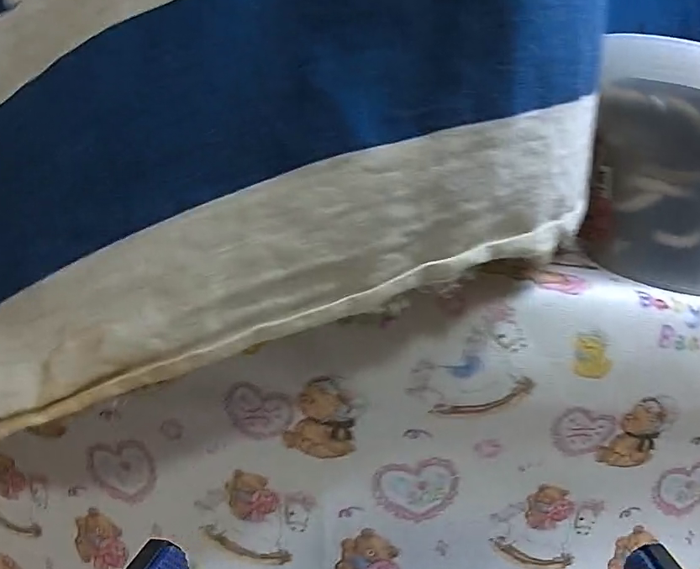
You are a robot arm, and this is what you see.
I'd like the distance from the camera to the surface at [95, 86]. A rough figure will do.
5in.
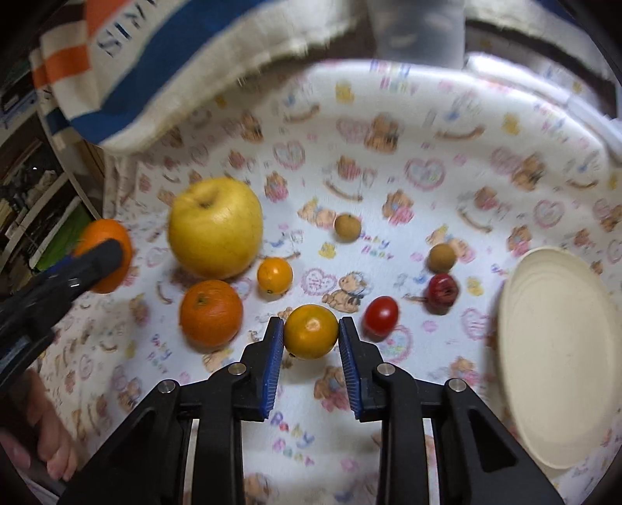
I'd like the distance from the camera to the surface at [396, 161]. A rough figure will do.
7in.
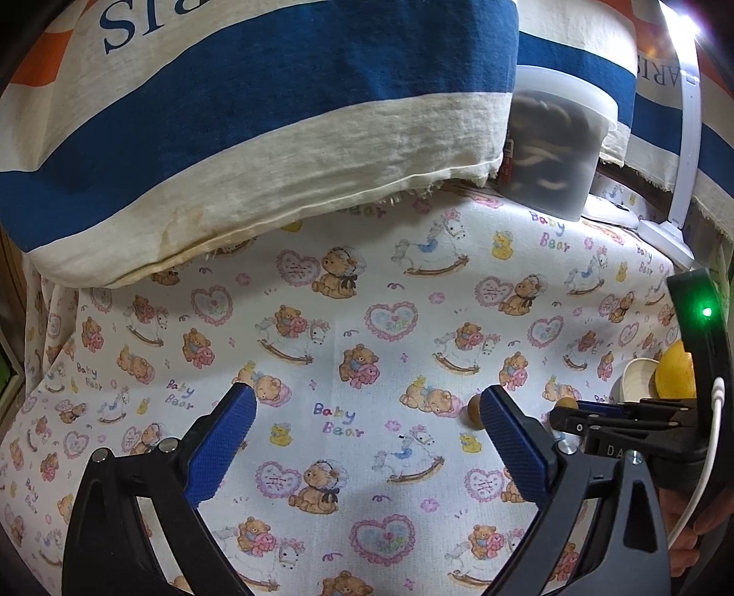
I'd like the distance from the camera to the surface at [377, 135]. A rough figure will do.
4in.
